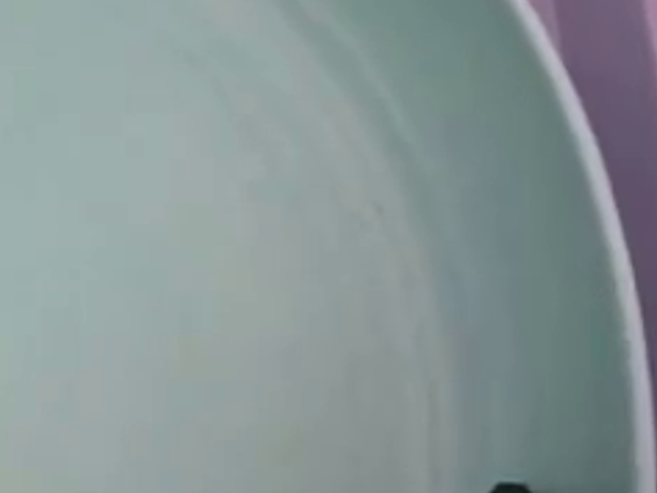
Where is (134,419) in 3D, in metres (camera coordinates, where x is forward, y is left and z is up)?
(0.148, 0.030, -0.028)

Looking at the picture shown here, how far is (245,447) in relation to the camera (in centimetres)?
14.0

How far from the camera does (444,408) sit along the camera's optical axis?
122mm

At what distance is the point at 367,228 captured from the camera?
5.20 inches

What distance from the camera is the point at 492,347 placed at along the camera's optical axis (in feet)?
0.373

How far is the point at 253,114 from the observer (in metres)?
0.140

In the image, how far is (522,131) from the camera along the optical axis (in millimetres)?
103

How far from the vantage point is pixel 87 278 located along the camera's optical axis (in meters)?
0.152

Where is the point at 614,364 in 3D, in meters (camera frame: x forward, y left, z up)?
(0.089, -0.029, -0.012)

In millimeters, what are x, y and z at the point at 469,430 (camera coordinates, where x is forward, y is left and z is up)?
(117, -19, -25)

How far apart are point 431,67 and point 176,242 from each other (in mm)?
53

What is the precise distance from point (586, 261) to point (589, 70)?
0.111m

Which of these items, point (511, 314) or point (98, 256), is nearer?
point (511, 314)

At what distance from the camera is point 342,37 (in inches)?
5.03

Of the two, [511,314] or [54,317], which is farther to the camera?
[54,317]

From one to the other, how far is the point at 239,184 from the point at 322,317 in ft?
0.079

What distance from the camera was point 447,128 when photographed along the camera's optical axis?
117 millimetres

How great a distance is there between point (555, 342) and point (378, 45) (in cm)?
4.8

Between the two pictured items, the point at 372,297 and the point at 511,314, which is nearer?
the point at 511,314

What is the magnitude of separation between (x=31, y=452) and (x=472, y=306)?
0.253ft

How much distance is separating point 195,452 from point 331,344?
28 millimetres
